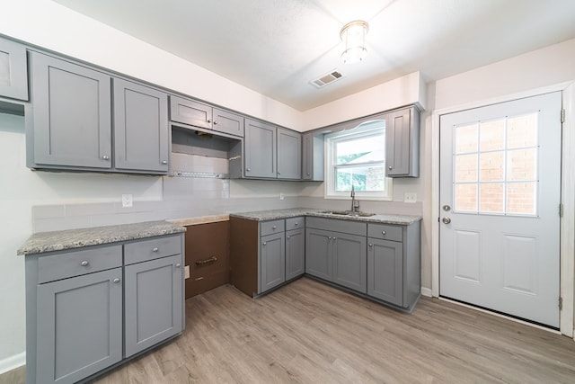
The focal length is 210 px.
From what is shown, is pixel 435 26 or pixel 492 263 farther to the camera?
pixel 492 263

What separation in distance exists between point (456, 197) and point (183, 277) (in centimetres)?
289

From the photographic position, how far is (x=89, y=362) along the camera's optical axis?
1.34 meters

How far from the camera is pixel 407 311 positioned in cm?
212

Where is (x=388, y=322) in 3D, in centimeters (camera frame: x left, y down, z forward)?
(-96, 124, 198)

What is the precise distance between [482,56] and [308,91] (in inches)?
69.5

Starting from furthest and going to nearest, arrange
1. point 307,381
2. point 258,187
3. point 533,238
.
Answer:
point 258,187, point 533,238, point 307,381

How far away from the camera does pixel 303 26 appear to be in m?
1.66

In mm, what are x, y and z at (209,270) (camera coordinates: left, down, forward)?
(957, 962, 2559)

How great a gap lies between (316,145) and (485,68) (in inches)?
81.0

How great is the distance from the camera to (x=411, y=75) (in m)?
2.30

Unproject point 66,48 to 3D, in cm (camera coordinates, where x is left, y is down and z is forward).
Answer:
(157, -102, 148)

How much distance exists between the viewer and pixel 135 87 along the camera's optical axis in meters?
1.76

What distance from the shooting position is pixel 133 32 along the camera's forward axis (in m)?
1.74

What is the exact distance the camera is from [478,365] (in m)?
1.48

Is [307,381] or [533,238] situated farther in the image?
[533,238]

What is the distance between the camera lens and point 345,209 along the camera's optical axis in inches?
124

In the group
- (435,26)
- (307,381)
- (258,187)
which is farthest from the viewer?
(258,187)

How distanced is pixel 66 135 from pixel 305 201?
2978mm

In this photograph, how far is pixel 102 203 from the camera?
1.83 m

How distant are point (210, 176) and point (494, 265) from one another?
3.24m

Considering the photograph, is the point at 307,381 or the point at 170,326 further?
the point at 170,326

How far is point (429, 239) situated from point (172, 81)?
10.7 ft
